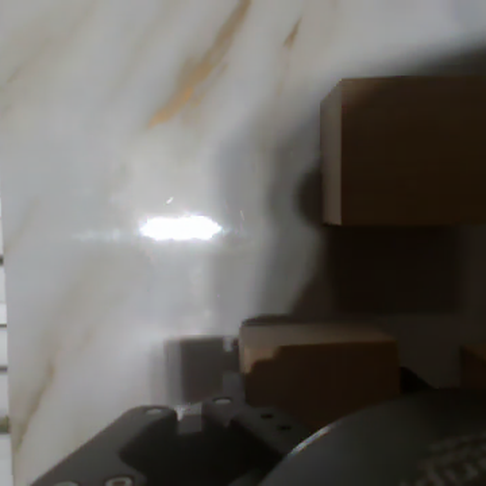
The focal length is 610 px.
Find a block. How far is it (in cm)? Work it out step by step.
Position in the image: (409, 126)
Opposite edges: (410, 77), (410, 224)
Span in pixels = 224 − 77 = 147 px
Real span ≈ 4.7 cm
Depth = focal length × real span / span in pixels = 610 × 4.7 / 147 = 19.5 cm
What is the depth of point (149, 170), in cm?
24.9
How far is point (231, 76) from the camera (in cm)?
24.5
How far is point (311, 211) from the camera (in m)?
0.25
